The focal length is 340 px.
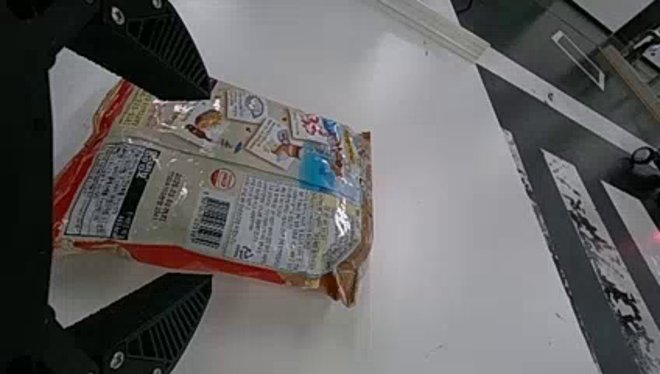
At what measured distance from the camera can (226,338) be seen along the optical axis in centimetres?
21.0

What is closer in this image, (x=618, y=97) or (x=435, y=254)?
(x=435, y=254)

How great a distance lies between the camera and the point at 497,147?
21.11 inches

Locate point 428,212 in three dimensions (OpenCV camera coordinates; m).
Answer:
(0.102, 0.030, 0.370)

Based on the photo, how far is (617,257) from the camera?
87.00 inches

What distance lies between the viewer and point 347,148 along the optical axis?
28.0 cm

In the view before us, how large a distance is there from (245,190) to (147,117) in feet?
0.26

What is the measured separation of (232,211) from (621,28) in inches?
458.52

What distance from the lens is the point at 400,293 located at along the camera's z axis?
0.29m

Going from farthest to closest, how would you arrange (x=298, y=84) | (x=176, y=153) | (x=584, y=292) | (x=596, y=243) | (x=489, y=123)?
(x=596, y=243) > (x=584, y=292) > (x=489, y=123) > (x=298, y=84) > (x=176, y=153)

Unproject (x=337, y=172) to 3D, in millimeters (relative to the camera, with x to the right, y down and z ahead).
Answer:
(1, -10, 255)

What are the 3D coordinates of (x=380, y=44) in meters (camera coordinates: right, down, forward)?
(0.073, -0.228, 0.544)

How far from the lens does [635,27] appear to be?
26.854 feet

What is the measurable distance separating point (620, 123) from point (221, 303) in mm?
5483

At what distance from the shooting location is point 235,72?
350 mm

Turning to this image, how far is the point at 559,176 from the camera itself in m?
2.48

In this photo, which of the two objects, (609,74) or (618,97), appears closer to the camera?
(618,97)

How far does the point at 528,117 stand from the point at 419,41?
8.779 feet

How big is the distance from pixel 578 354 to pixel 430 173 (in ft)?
0.81

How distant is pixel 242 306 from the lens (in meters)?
0.23

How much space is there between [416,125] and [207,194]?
1.080ft

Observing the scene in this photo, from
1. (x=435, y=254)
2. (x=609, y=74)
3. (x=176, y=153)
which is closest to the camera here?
(x=176, y=153)

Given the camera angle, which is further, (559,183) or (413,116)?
(559,183)
